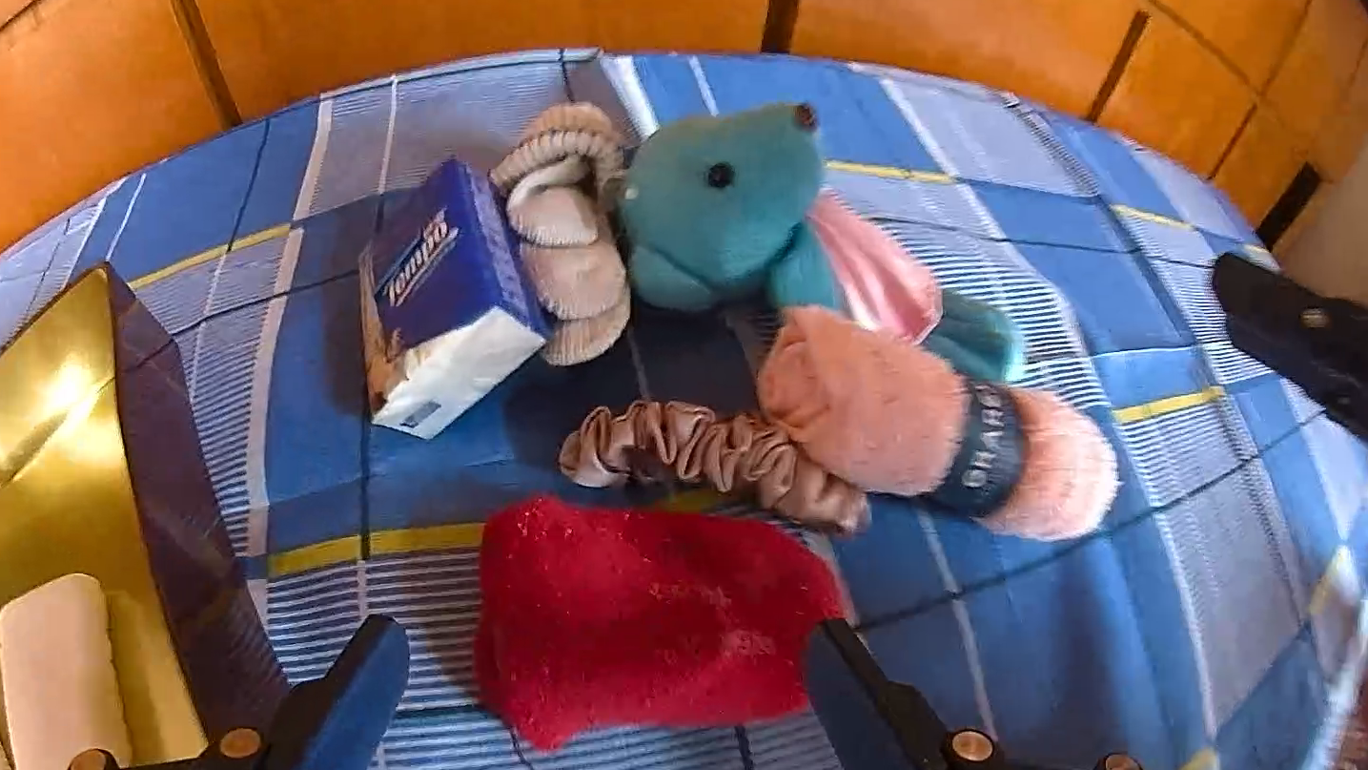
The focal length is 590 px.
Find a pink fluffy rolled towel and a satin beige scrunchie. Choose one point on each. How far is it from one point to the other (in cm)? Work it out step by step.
Pink fluffy rolled towel: pixel (924, 424), depth ≈ 13.1 cm
Satin beige scrunchie: pixel (704, 453), depth ≈ 13.9 cm
Difference in the image plane ≈ 5.6 cm
Depth difference = 13.9 - 13.1 = 0.8 cm
Total distance = √(difference in the image plane² + depth difference²) = √(5.6² + 0.8²) = 5.7 cm
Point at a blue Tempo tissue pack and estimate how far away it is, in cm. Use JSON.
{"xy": [446, 292], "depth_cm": 14.1}
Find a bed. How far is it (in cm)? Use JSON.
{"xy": [1086, 655], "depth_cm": 14.1}
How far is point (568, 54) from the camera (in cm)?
27.4
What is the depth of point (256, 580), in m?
0.151
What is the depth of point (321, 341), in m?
0.188
